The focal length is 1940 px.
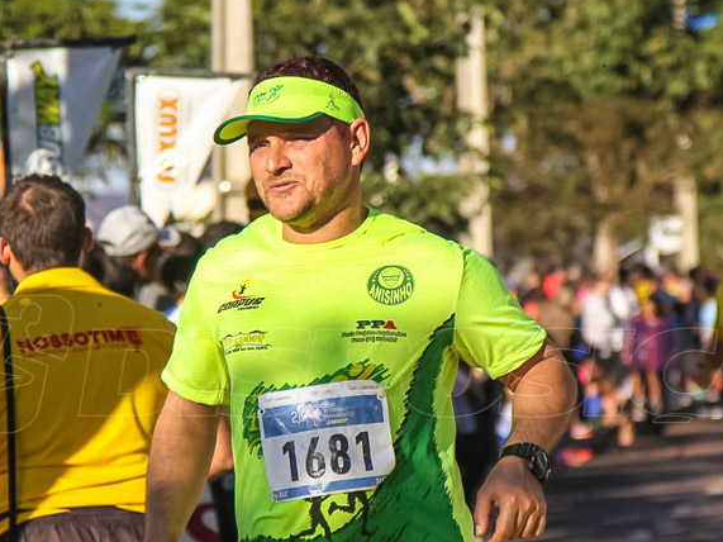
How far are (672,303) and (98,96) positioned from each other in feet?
46.2

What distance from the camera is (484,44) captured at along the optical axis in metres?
14.9

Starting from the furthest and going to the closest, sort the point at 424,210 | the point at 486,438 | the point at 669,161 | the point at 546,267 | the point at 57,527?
the point at 669,161 → the point at 546,267 → the point at 424,210 → the point at 486,438 → the point at 57,527

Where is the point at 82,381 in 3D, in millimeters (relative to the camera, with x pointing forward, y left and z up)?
(5060, 723, -288)

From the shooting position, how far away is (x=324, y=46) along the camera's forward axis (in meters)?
12.3

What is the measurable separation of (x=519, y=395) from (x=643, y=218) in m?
40.0

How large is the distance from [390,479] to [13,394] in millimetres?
1407

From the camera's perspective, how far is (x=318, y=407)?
398cm

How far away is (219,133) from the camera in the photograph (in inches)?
162

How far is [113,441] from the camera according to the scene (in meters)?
5.12

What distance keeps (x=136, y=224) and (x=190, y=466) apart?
352 centimetres

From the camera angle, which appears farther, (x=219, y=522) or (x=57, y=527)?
(x=219, y=522)

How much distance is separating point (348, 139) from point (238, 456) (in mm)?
708

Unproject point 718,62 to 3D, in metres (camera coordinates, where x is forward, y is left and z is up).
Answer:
(26.27, -4.83, 2.82)

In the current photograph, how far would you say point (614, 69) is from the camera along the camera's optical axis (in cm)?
2566

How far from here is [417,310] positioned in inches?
157

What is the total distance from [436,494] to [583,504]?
11866 millimetres

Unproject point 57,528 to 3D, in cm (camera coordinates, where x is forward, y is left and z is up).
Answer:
(503, 79, -67)

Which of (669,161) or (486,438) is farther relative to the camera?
(669,161)

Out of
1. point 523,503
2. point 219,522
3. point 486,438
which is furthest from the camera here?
point 486,438

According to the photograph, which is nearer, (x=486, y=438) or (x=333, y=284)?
(x=333, y=284)

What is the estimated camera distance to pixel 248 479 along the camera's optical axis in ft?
13.4

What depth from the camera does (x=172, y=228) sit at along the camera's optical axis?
9.08 metres
